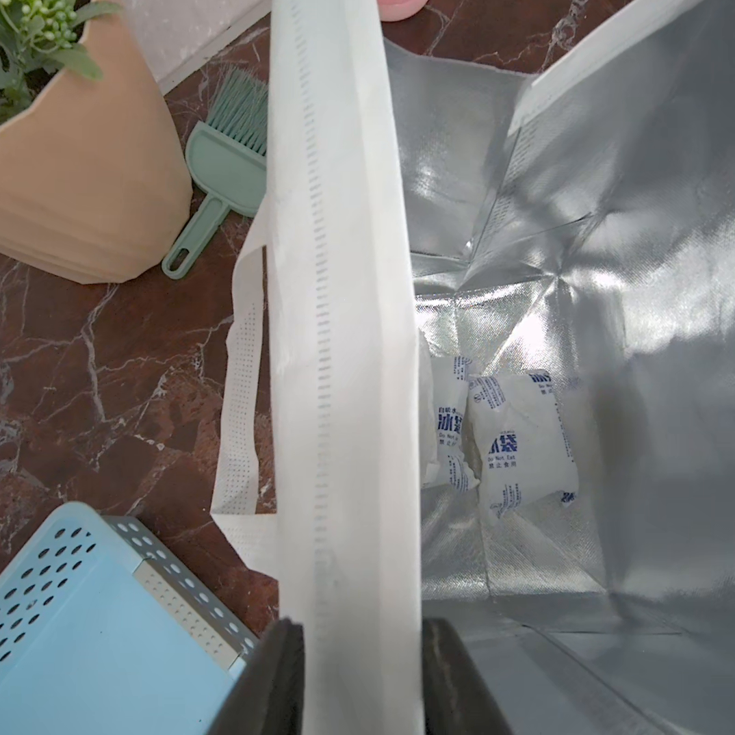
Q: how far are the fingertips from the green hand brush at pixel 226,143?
about 43.6 centimeters
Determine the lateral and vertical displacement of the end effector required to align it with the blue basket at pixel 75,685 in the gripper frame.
left: 21.1 centimeters, then down: 25.5 centimeters
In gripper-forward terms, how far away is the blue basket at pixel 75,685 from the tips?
about 14.8 centimeters
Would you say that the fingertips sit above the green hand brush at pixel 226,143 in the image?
no
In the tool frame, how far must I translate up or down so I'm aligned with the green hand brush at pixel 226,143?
up: 8.1 centimeters
